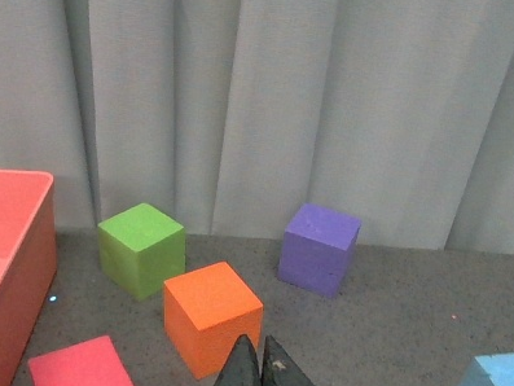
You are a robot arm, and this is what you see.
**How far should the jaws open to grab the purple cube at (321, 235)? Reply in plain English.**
The real width of the purple cube at (321, 235) is roughly 6.6 cm.

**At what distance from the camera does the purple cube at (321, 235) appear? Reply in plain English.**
The depth of the purple cube at (321, 235) is 49.7 cm.

